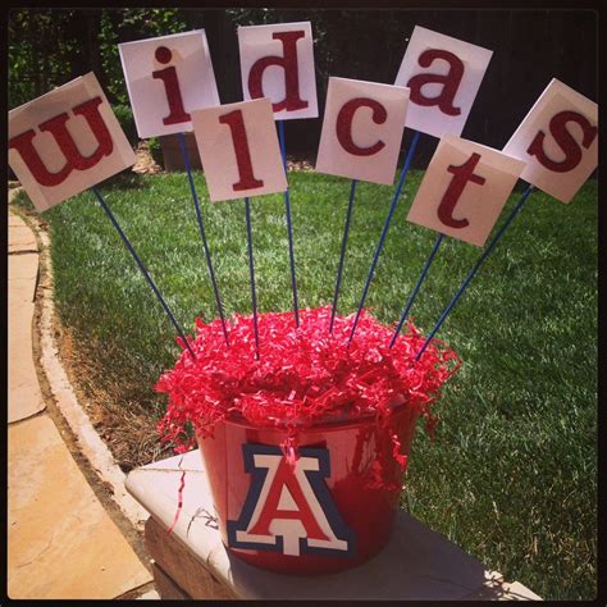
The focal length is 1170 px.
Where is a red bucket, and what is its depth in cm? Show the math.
Position in the image: (307, 493)
Opposite edges: (215, 506), (402, 475)
Span in pixels = √((402 - 215)² + (506 - 475)²) = 190 px
Physical span ≈ 19.7 cm
Distance = focal length × physical span / span in pixels = 1170 × 19.7 / 190 = 121.3 cm
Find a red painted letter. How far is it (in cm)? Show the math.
Position in the image: (65, 145)
Opposite edges: (27, 164), (105, 124)
Span in pixels = √((105 - 27)² + (164 - 124)²) = 88 px
Physical span ≈ 8.7 cm
Distance = focal length × physical span / span in pixels = 1170 × 8.7 / 88 = 115.7 cm
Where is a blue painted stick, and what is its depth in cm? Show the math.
Position in the image: (384, 231)
Opposite edges: (348, 343), (418, 131)
Span in pixels = √((418 - 348)² + (343 - 131)²) = 223 px
Physical span ≈ 23.2 cm
Distance = focal length × physical span / span in pixels = 1170 × 23.2 / 223 = 121.7 cm
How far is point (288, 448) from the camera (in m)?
1.17
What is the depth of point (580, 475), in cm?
162.1
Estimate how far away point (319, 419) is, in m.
1.18
